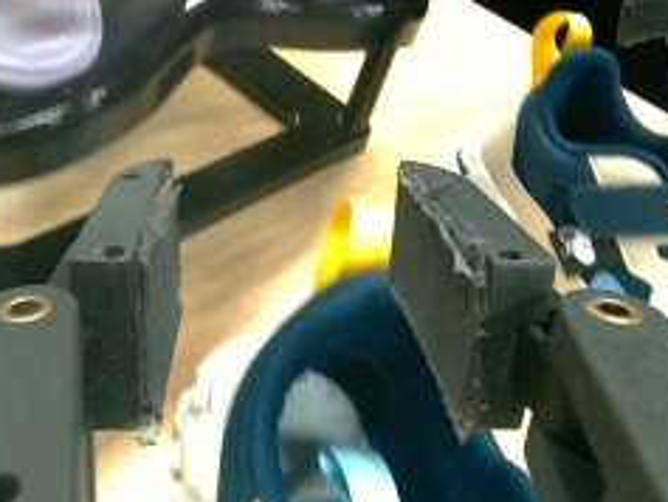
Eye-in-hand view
| the surface at x=452, y=52–the surface at x=32, y=173 distance | 407mm. |
| the surface at x=240, y=334/the surface at x=32, y=173 farther from lens | The surface at x=240, y=334. |
| depth reading for the surface at x=195, y=438 | 202mm. |
| camera range to the surface at x=553, y=399 | 80mm. |
| the surface at x=159, y=57 z distance from camera | 193mm. |
| the surface at x=452, y=52 distance to camera | 504mm. |
